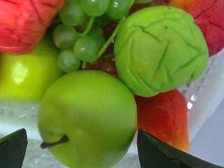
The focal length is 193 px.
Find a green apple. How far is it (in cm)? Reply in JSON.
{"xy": [88, 121], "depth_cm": 12.5}
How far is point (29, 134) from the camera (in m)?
0.183
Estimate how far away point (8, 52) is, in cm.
11.5
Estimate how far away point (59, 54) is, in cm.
15.9
